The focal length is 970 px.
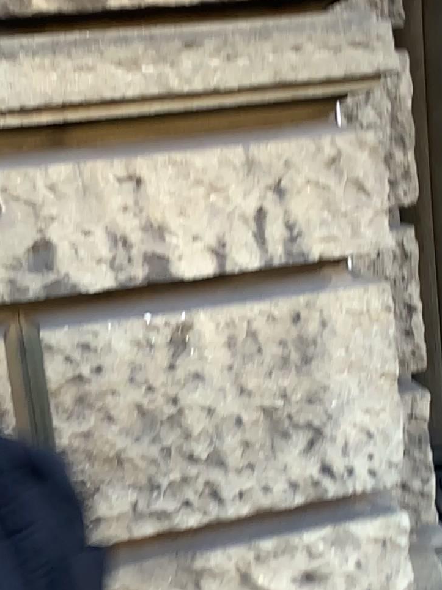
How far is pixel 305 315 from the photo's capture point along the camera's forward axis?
1955 millimetres

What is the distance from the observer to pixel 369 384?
201 cm

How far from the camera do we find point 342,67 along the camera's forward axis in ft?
6.04

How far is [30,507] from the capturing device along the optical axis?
121cm

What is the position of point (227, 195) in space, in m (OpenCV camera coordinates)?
(0.01, -0.19, 1.88)

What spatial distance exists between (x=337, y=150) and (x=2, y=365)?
2.77 ft

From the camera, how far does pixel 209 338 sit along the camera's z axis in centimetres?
192

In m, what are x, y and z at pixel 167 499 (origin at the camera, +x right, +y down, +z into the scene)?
(-0.11, 0.41, 1.95)

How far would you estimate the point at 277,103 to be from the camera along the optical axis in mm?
1939

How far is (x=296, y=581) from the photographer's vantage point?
2.03 metres

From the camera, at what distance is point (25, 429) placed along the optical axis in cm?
134

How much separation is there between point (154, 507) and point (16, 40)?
3.04ft

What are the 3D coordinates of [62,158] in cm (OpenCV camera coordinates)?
(-29, -25, 182)

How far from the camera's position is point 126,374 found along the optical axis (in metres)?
1.89
